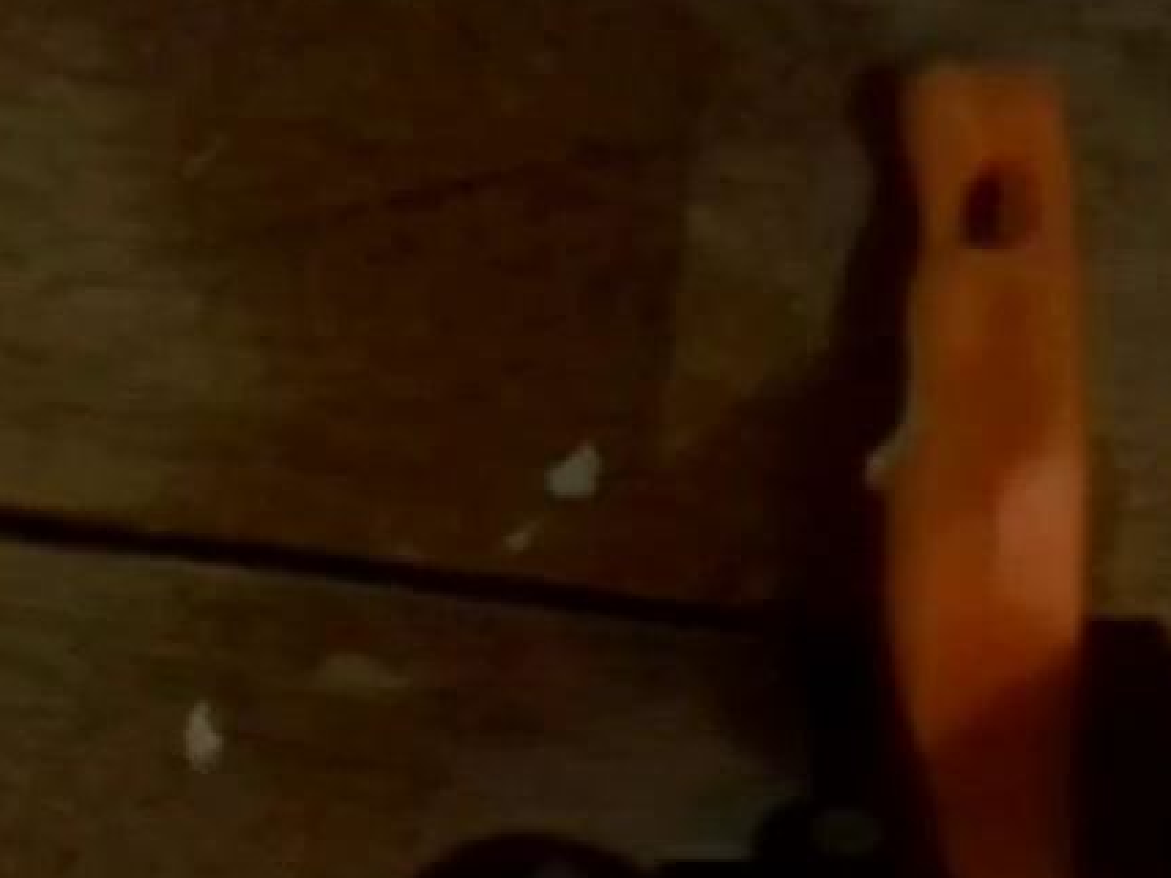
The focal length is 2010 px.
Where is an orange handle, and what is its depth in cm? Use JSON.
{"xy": [983, 488], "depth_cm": 15.3}
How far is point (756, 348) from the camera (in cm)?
17.1
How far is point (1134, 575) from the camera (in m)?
0.18
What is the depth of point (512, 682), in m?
0.18
